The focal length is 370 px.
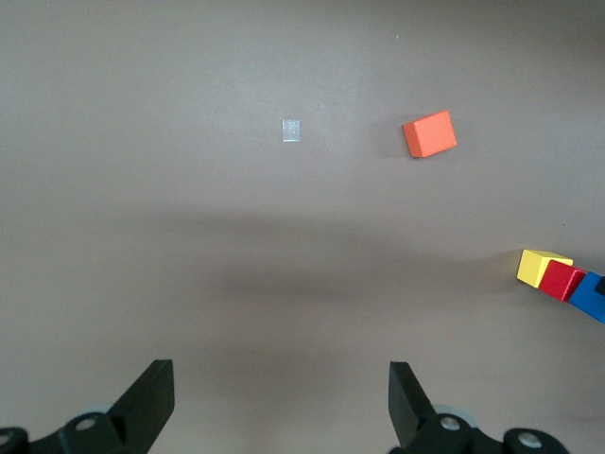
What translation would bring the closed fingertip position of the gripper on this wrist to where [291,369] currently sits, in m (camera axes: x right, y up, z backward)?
(-0.012, -0.163, -0.431)

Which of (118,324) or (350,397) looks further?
(350,397)

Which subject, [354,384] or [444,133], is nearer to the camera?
[444,133]

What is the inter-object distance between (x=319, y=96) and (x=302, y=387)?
1.498 ft

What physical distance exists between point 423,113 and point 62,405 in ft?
2.354

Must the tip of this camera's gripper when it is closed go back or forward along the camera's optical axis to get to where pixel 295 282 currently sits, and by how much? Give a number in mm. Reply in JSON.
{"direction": "forward", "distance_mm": 401}

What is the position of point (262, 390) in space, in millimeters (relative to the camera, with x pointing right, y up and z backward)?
(-71, -261, -599)

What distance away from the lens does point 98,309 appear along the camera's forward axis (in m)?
0.553

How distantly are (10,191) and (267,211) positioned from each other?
1.183 feet

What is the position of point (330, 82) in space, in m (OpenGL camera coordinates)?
(0.035, 0.207, -0.509)

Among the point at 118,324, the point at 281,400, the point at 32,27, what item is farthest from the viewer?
the point at 281,400

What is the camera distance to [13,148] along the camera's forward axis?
499 millimetres

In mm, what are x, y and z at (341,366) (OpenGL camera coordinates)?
(59, -222, -600)

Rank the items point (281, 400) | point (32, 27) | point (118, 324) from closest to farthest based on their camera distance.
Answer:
point (32, 27) → point (118, 324) → point (281, 400)

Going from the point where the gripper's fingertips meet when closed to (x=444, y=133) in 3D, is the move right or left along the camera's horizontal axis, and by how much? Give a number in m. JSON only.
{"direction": "right", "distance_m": 0.193}

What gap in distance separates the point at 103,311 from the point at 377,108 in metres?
0.508

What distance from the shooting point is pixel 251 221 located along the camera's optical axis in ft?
1.778

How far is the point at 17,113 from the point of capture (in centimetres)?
49.0

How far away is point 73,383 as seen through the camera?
1.885ft

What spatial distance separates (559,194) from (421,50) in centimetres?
31.1

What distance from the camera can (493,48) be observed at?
515 mm

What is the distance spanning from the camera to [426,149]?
0.481 metres

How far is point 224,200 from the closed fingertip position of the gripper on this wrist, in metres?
0.399

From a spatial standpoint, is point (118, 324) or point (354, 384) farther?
point (354, 384)

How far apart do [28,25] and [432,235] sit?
62.4 centimetres

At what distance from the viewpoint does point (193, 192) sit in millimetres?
527

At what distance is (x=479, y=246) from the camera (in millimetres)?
576
